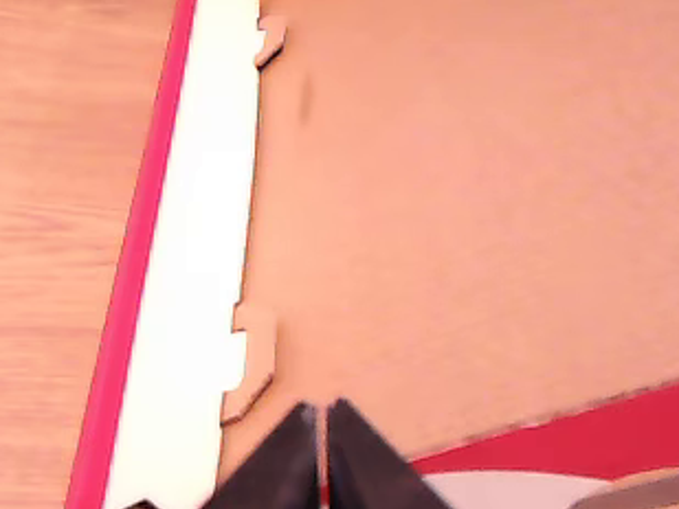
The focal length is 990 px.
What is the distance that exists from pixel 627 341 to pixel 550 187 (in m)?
0.063

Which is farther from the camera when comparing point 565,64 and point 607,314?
point 565,64

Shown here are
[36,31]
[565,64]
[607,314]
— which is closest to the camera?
[607,314]

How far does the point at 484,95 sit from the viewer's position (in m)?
0.319

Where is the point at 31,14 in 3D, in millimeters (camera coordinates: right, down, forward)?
(-141, -110, 447)

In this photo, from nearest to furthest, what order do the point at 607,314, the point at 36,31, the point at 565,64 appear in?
the point at 607,314 < the point at 565,64 < the point at 36,31

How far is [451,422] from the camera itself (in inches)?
8.96

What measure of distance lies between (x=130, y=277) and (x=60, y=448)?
5.0 cm

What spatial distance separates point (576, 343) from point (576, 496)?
1.76 inches

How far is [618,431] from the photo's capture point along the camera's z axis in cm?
18.7

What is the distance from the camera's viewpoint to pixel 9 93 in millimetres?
395

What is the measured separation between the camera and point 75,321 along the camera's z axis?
0.302 m

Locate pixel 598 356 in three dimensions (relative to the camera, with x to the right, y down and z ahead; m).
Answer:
(0.057, 0.022, 0.221)

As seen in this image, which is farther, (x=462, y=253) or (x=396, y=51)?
(x=396, y=51)

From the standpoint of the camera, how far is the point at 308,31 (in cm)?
42.3

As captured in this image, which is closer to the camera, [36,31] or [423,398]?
[423,398]

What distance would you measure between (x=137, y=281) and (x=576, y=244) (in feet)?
0.375

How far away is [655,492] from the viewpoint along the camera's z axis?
0.190 metres

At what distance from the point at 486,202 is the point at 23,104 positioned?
0.672ft

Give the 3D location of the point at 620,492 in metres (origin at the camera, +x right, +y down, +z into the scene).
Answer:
(0.052, 0.045, 0.190)

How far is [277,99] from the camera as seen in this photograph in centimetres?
38.7

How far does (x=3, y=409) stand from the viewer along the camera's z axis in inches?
10.72

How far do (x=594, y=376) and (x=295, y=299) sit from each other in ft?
0.326
